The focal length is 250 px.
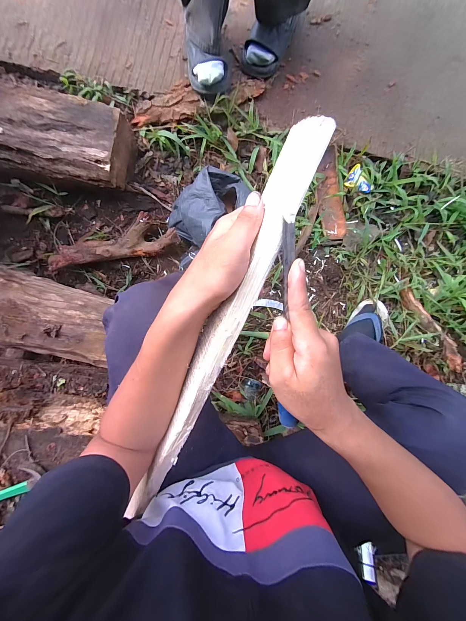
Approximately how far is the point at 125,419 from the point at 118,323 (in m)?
0.122

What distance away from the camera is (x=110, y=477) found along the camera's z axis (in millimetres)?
243

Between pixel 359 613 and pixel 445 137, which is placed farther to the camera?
pixel 445 137

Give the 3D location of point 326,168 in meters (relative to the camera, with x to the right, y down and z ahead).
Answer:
(0.307, -0.465, 0.818)

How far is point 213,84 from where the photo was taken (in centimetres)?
70.0

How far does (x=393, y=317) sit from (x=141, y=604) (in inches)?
32.78

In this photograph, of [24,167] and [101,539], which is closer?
[101,539]

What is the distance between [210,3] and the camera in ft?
2.020

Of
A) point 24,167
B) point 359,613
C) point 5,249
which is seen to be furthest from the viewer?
point 5,249

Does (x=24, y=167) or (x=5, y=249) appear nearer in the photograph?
(x=24, y=167)

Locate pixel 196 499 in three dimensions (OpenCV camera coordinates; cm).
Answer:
(-4.7, 24.1, 31.9)

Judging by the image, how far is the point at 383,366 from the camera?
469mm

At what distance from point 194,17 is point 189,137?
270 mm

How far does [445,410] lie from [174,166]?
35.84 inches

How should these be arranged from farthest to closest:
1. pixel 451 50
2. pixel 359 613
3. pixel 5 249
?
pixel 451 50, pixel 5 249, pixel 359 613

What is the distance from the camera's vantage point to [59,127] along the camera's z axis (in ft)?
2.118

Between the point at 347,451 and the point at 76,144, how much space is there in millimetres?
855

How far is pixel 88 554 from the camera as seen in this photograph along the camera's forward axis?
0.640 feet

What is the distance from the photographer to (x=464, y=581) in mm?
226

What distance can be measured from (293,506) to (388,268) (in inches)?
30.02

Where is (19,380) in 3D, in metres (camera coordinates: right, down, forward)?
(-0.568, 0.186, 0.667)

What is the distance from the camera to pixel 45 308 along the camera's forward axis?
2.039 feet

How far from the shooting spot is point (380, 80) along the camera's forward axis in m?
0.808
